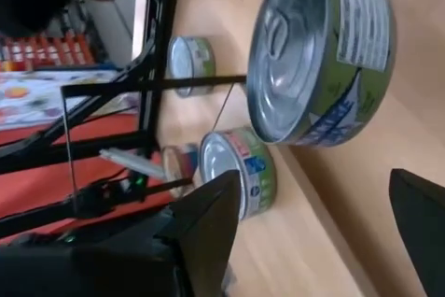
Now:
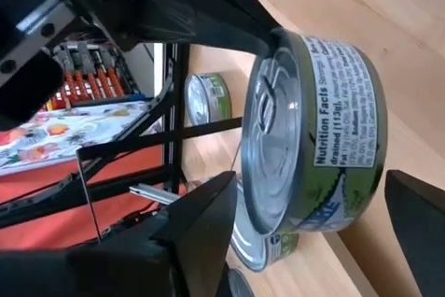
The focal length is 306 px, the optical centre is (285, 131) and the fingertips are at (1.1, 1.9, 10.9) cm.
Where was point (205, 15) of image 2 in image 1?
out of view
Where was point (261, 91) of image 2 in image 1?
[272, 21]
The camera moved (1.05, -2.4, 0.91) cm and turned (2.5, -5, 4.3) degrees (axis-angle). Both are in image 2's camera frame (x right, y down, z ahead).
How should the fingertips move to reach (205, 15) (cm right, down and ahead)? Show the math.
In image 1: out of view, so can't triangulate
Estimated depth ≈ 13.0 cm
Right of the camera = (x - centre x) * depth / focal length = (205 - 285) * 13.0 / 306 = -3.4 cm
Down from the camera = (y - centre y) * depth / focal length = (15 - 131) * 13.0 / 306 = -4.9 cm
Offset = (right, down, depth) - fingertips = (-3.4, -4.9, 13.0) - (1.1, 1.9, 10.9) = (-4.5, -6.8, 2.1) cm
If I closed now, would that point be between the fingertips? no
